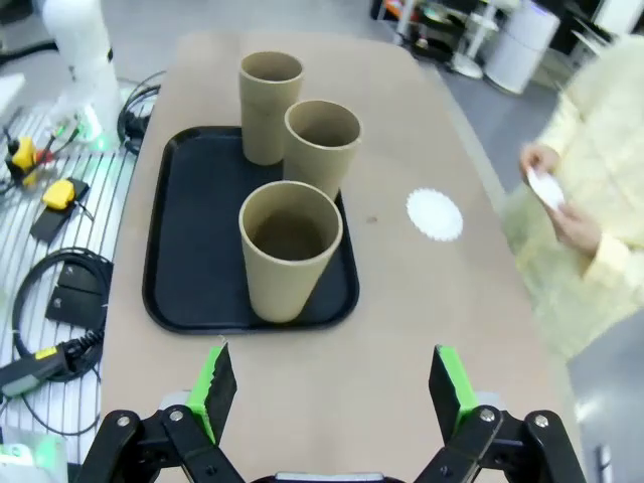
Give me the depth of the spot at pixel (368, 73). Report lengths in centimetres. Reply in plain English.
The camera sees the spot at pixel (368, 73) at a depth of 74.6 cm.
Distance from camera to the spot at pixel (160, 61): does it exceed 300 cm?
No
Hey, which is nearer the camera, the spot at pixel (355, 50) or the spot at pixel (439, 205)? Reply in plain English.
In this photo, of the spot at pixel (355, 50) and the spot at pixel (439, 205), the one closer to the camera is the spot at pixel (439, 205).
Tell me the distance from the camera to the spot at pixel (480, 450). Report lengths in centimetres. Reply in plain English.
Along the camera's viewing axis, the spot at pixel (480, 450) is 7.5 cm out.
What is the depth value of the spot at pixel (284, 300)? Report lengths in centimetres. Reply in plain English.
The depth of the spot at pixel (284, 300) is 35.1 cm.
